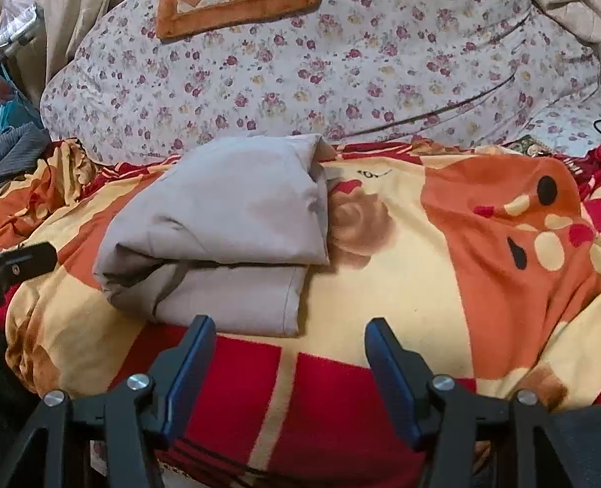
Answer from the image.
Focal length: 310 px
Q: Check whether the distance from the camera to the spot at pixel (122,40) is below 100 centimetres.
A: Yes
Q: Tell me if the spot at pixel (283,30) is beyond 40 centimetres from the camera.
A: Yes
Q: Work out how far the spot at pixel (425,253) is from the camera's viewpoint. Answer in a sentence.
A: Relative to the camera, the spot at pixel (425,253) sits at a depth of 23.8 centimetres.
